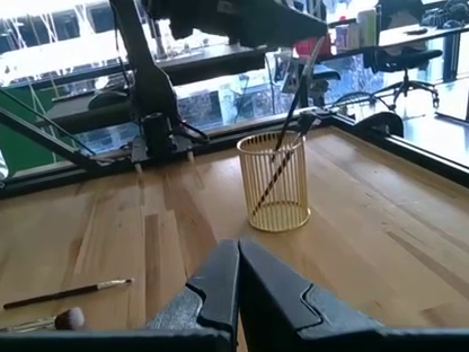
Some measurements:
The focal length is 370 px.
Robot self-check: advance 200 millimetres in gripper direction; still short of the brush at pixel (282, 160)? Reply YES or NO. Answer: YES
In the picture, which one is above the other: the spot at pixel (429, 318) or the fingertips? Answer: the fingertips
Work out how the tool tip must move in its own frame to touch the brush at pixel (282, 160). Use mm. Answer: right by 74 millimetres; down by 55 millimetres; forward by 295 millimetres
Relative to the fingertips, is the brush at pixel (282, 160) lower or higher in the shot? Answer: higher
